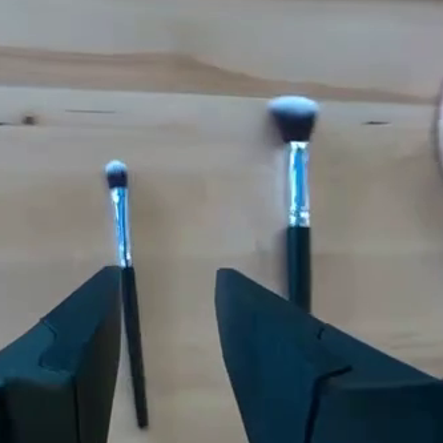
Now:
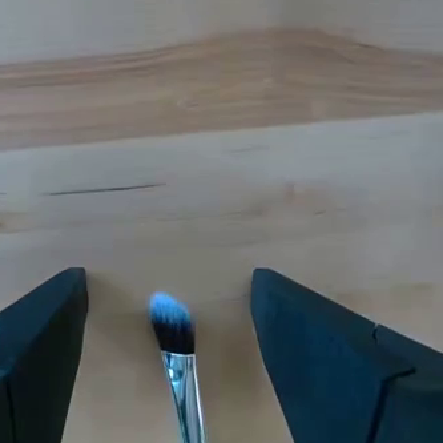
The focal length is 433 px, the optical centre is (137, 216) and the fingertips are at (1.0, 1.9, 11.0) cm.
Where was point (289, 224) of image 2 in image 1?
[169, 137]
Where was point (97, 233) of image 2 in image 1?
[85, 130]
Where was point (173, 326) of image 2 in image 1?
[117, 175]
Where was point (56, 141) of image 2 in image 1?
[69, 88]
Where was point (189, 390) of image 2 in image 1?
[120, 208]
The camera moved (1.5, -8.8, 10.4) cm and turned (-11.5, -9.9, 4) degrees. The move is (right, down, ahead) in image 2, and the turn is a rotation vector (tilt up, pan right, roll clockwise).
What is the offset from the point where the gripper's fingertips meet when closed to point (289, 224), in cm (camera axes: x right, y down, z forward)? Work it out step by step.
Match in image 1: (169, 137)
Lens distortion: small
Without the rotation = (169, 137) rotated by (11.5, 9.9, -4) degrees = (241, 34)
Parallax in y = 34 - 224 = -190 px
Pixels from centre = 34 - 216 = -182 px
Depth = (focal length * move down - pixels from centre * move ahead) / parallax = (433 * (-8.8) - (-182) * 10.4) / (-190) = (-3810.4 - (-1892.8)) / (-190) = -1917.6 / (-190) = 10.1 cm
Right of the camera = (x - centre x) * depth / focal length = (289 - 137) * 10.1 / 433 = 3.5 cm
Down from the camera = (y - centre y) * depth / focal length = (224 - 216) * 10.1 / 433 = 0.2 cm
From the fingertips = (right, down, depth) - fingertips = (3.5, 0.2, 10.1) - (1.0, 1.9, 11.0) = (2.5, -1.7, -0.9) cm
Between the fingers? no
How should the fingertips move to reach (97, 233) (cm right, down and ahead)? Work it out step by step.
Match in image 1: (85, 130)
Lens distortion: small
Without the rotation = (85, 130) rotated by (11.5, 9.9, -4) degrees = (150, 37)
Parallax in y = 37 - 233 = -196 px
Pixels from centre = 37 - 216 = -179 px
Depth = (focal length * move down - pixels from centre * move ahead) / parallax = (433 * (-8.8) - (-179) * 10.4) / (-196) = (-3810.4 - (-1861.6)) / (-196) = -1948.8 / (-196) = 9.9 cm
Right of the camera = (x - centre x) * depth / focal length = (97 - 137) * 9.9 / 433 = -0.9 cm
Down from the camera = (y - centre y) * depth / focal length = (233 - 216) * 9.9 / 433 = 0.4 cm
From the fingertips = (right, down, depth) - fingertips = (-0.9, 0.4, 9.9) - (1.0, 1.9, 11.0) = (-1.9, -1.5, -1.1) cm
Between the fingers? maybe
